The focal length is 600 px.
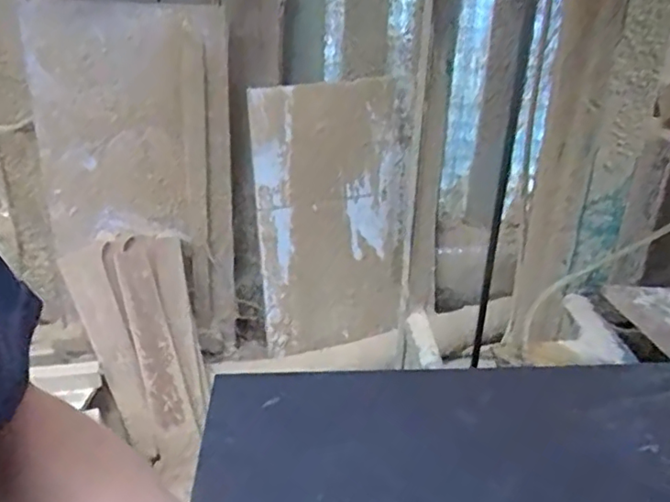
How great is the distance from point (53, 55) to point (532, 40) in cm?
109.2

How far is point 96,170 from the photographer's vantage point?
135.7 cm

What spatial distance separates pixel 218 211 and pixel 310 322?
375mm

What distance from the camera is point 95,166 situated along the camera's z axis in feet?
4.447

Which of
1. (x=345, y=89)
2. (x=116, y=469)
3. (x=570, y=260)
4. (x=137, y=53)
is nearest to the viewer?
(x=116, y=469)

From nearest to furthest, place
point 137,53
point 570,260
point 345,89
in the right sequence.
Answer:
point 570,260 → point 137,53 → point 345,89

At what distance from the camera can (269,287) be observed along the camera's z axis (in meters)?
1.466

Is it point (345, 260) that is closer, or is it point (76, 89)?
point (76, 89)

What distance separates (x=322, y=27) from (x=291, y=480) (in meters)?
1.280

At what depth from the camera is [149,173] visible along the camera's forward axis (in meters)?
1.381

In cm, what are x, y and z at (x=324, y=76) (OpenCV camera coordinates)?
(-2.8, -44.4, 151.6)

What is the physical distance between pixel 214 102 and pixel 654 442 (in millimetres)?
1139

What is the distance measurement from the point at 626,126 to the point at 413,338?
1.130ft

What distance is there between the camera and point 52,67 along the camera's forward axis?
50.48 inches

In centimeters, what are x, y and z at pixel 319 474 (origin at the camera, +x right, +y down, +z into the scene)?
(-1.1, 15.4, 41.5)

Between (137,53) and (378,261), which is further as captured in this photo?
(378,261)

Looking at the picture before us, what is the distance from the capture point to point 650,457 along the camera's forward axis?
16.98 inches

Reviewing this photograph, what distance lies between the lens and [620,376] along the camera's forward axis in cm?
50.8

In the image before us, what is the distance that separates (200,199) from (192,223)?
0.061 m

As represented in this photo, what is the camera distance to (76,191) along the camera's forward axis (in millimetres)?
1351

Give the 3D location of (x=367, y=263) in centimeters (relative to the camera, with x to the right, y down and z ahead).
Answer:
(8.5, 3.2, 154.9)

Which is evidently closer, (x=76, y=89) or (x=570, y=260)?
(x=570, y=260)

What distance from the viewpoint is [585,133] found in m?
0.733
